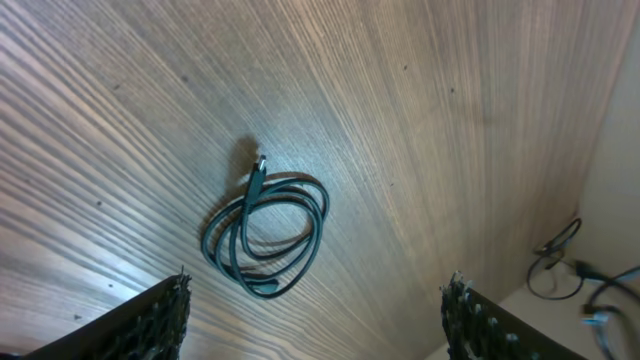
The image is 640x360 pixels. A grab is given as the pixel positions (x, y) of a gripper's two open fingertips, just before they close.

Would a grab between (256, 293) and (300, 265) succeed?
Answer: No

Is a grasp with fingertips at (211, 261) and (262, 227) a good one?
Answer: Yes

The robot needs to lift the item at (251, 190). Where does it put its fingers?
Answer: [[213, 273], [266, 226]]

